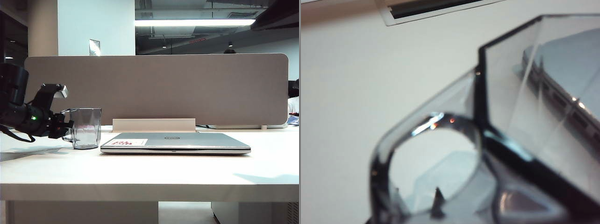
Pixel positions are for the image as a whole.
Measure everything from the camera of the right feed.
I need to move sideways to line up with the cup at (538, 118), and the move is 0.085m right.
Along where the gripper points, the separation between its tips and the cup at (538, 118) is 0.089m.
